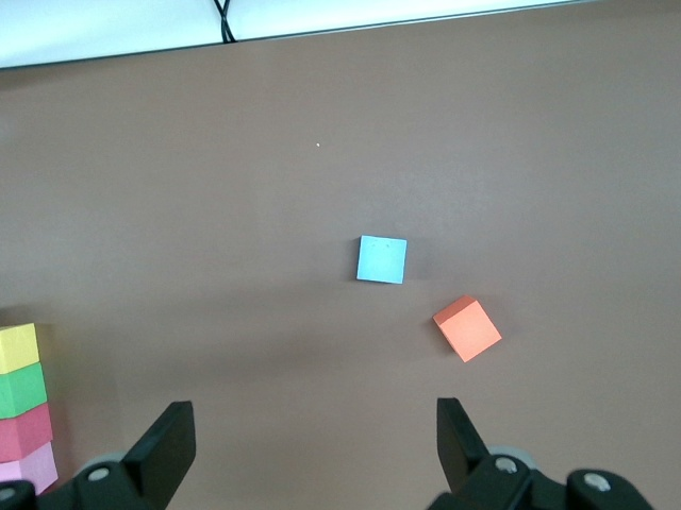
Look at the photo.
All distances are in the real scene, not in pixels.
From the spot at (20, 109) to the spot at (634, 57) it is 91 centimeters.
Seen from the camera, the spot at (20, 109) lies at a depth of 62 centimeters.
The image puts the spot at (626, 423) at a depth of 61 centimeters.
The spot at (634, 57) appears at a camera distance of 59 centimeters.
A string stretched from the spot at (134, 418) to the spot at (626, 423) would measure 74 centimeters.
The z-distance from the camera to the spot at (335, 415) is 62 centimeters.
